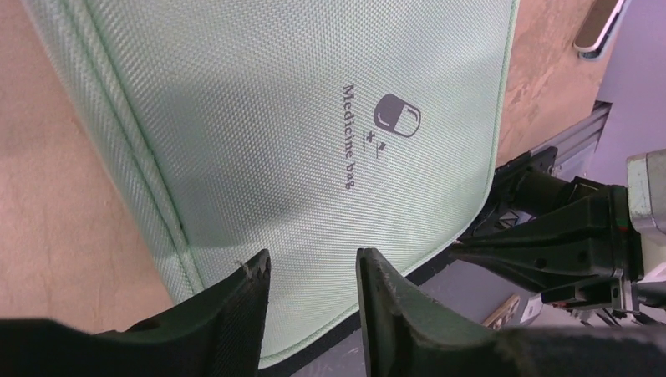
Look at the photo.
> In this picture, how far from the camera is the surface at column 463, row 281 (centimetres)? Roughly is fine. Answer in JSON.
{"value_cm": 55}
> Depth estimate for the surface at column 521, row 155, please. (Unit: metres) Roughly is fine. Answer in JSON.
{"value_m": 0.52}
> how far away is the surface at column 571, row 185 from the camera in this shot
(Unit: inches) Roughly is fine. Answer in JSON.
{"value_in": 18}
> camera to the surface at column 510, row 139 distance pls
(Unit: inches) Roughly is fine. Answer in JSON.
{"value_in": 19}
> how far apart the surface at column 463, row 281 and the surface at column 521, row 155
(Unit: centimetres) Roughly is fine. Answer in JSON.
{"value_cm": 21}
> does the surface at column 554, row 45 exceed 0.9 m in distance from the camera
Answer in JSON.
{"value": false}
